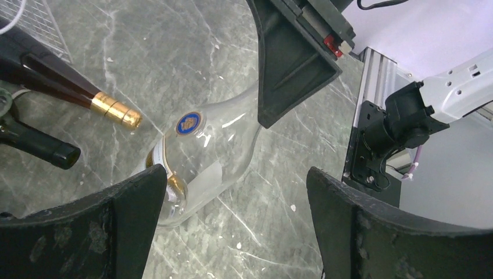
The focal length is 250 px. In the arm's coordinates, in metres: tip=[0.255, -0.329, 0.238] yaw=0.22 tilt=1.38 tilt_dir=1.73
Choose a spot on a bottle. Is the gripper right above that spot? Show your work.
Bottle: at (33, 69)
Going straight down, the gripper lands at: (193, 227)
Offset right in the picture ≈ -0.225 m
Offset up in the picture ≈ 0.168 m
Picture right, in the arm's axes = (cos(yaw), sin(yaw)) = (cos(0.22), sin(0.22)) = (0.976, 0.218)
Picture up, in the arm's axes = (-sin(yaw), cos(yaw)) = (-0.218, 0.976)
Move = offset right × picture right + offset up × picture up = -0.225 × (0.976, 0.218) + 0.168 × (-0.218, 0.976) = (-0.256, 0.115) m
New position = tip + move = (0.255, -0.329) + (-0.256, 0.115) = (-0.001, -0.214) m
Length of the move = √((-0.256)² + 0.115²) = 0.281 m
Lined up (within 0.02 m)? 0.281 ≥ 0.02, so no
